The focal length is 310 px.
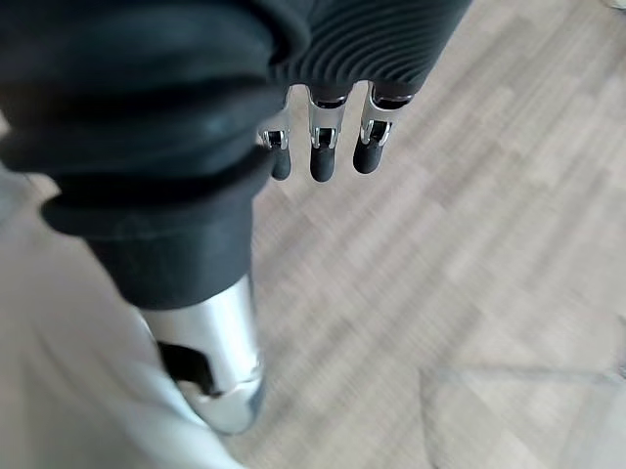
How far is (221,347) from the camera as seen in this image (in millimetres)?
87

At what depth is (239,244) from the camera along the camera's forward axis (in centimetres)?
6.9

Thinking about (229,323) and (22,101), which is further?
(229,323)

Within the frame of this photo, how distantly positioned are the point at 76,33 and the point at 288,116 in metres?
0.10

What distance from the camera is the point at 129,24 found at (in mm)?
39

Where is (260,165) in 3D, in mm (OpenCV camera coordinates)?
(-8, -18, 65)

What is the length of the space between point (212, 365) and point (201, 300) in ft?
0.10

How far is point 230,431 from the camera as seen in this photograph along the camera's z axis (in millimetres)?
120

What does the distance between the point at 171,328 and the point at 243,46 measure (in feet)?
0.20

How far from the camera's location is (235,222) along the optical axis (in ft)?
0.21

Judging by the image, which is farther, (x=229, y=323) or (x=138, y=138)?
(x=229, y=323)

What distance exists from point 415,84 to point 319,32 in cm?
3.9

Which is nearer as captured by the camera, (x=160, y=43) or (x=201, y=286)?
(x=160, y=43)

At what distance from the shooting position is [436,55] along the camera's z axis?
0.259ft

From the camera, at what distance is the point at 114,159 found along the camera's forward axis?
46mm

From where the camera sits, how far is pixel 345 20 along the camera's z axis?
65 millimetres

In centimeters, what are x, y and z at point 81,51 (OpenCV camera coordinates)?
(-2.7, -2.5, 3.9)

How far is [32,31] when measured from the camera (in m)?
0.04

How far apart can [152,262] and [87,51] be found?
0.112ft

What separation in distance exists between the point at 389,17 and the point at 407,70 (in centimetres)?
2.1

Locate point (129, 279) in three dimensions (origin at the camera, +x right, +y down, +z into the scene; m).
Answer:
(-0.033, 0.006, 0.061)
